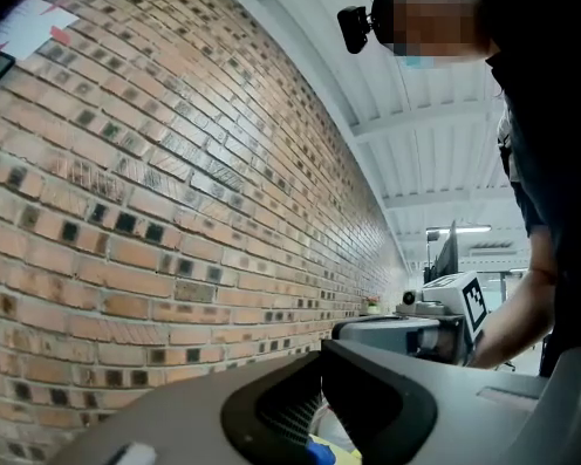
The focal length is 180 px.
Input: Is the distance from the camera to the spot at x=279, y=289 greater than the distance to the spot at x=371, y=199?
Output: No
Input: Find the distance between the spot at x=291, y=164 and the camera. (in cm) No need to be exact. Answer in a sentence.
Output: Seen from the camera, the spot at x=291, y=164 lies at a depth of 86 centimeters.
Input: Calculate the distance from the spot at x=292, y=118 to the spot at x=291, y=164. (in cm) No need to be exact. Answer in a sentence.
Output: The direct distance between the spot at x=292, y=118 and the spot at x=291, y=164 works out to 29 centimeters.
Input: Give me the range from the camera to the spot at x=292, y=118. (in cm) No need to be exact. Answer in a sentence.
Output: The range from the camera to the spot at x=292, y=118 is 91 centimeters.
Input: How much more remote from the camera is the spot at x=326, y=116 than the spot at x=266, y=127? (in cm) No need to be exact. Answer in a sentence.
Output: Subtracting the depth of the spot at x=266, y=127 from that of the spot at x=326, y=116 gives 50 centimeters.
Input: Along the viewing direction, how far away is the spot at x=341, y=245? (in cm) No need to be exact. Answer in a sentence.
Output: The distance between the lens and the spot at x=341, y=245 is 124 centimeters.
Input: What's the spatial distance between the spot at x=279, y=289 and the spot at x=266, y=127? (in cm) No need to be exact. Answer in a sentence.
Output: The 3D distance between the spot at x=279, y=289 and the spot at x=266, y=127 comes to 71 centimeters.
